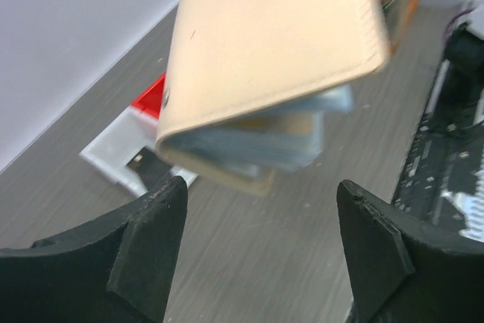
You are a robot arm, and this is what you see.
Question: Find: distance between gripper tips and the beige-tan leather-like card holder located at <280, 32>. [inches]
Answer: 2.8 in.

